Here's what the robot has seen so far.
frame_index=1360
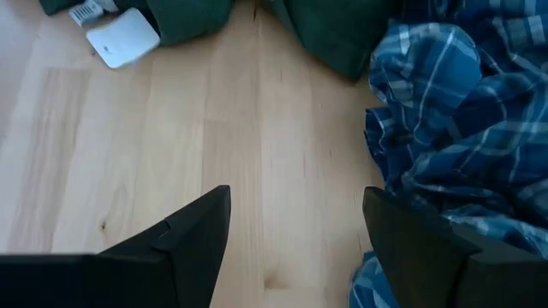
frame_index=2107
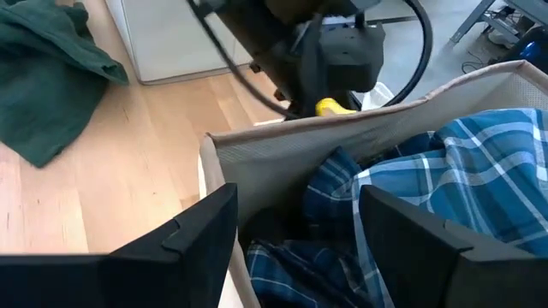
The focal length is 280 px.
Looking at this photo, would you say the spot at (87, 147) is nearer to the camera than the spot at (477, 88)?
no

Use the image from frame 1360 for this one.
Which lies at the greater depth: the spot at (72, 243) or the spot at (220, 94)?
The spot at (220, 94) is further away.

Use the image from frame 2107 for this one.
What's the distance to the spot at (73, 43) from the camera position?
33.0 cm, roughly.

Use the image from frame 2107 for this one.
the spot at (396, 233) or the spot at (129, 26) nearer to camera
The closer one is the spot at (396, 233).

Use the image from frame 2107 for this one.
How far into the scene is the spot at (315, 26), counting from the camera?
Around 21.7 cm.

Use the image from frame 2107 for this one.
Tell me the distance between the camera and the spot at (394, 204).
The depth is 8.4 cm.

